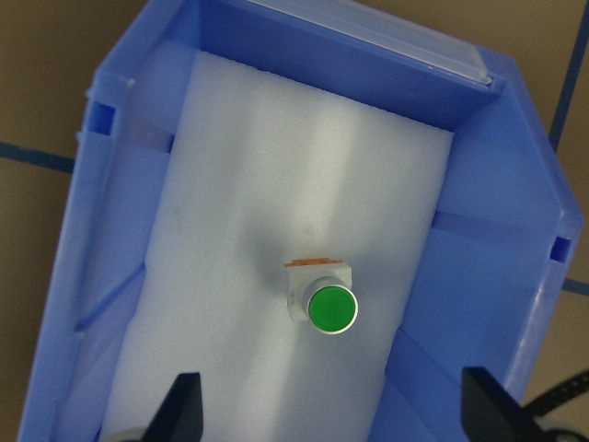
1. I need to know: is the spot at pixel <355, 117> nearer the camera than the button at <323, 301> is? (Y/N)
N.
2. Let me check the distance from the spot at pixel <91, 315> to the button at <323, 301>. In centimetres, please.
11.9 cm.
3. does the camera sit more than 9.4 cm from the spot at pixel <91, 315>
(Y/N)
Y.
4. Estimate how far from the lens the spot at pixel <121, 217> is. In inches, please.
8.0 in.
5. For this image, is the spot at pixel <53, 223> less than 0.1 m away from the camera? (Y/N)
N.
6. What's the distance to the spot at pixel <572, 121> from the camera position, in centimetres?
31.3 cm.
